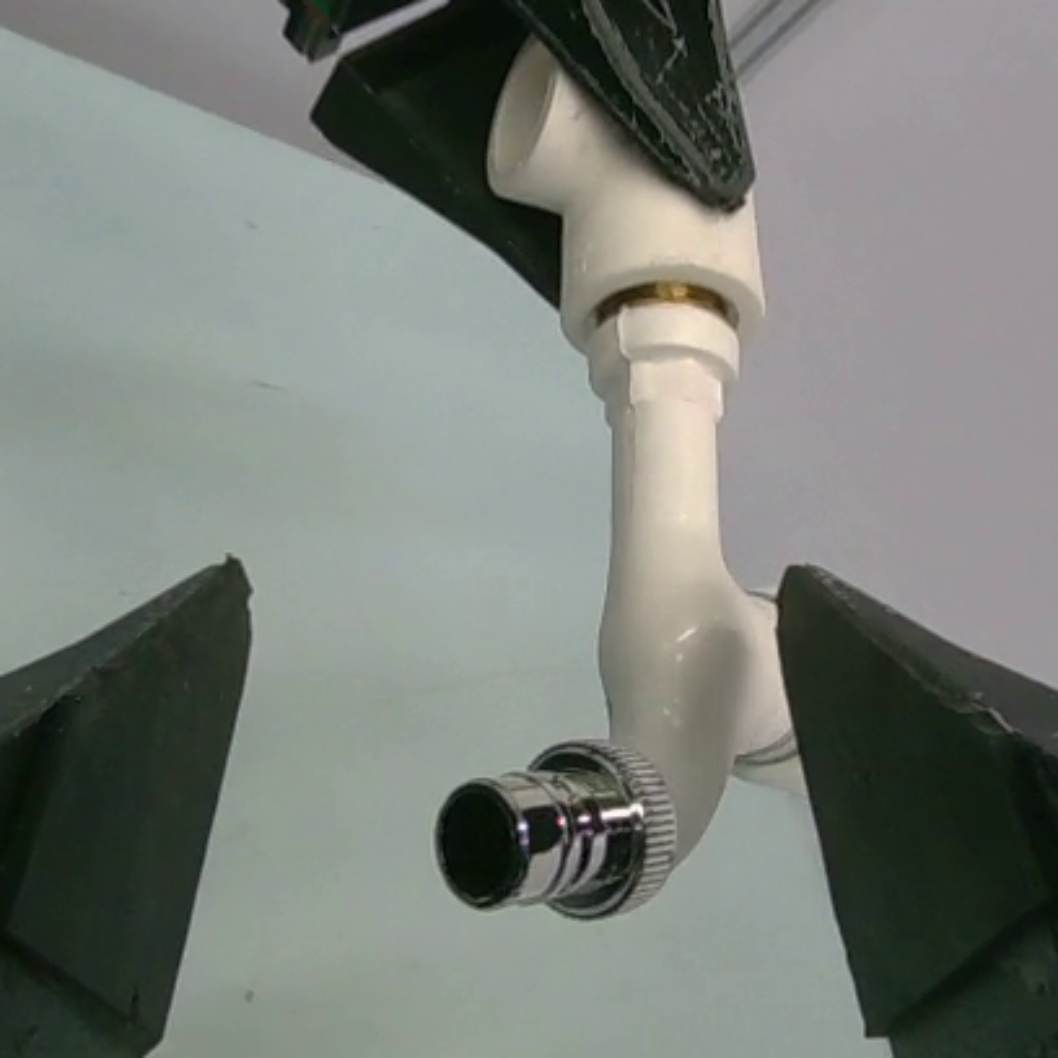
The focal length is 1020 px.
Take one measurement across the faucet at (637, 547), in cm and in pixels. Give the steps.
Actual span ~ 11.8 cm
Opposite edges: (610, 913), (666, 176)
Apparent span = sqrt((666 - 610)**2 + (913 - 176)**2) = 739 px
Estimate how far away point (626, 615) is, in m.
0.16
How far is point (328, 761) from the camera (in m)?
0.50
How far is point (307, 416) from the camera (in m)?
0.62
